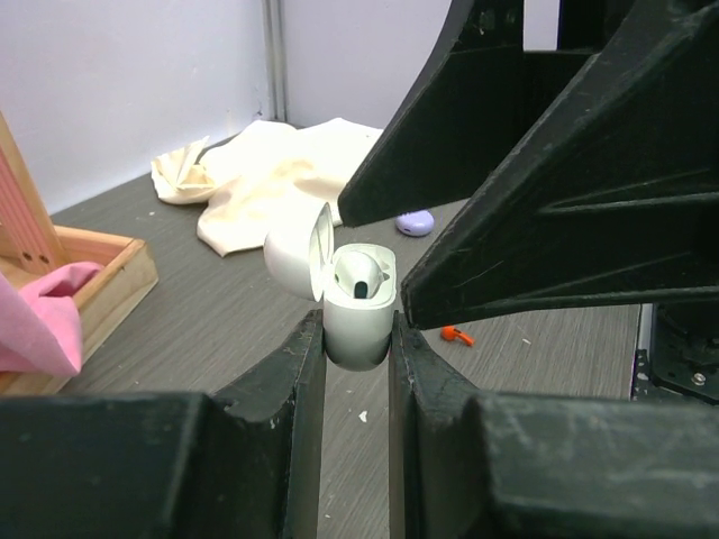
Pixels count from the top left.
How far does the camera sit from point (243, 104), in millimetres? approx. 864 millimetres
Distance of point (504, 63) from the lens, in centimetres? approx. 15.3 centimetres
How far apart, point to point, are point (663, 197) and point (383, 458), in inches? approx. 11.4 inches
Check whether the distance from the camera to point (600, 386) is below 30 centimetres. no
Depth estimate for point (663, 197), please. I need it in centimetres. approx. 9.1 centimetres
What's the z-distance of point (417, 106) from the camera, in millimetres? approx. 151 millimetres
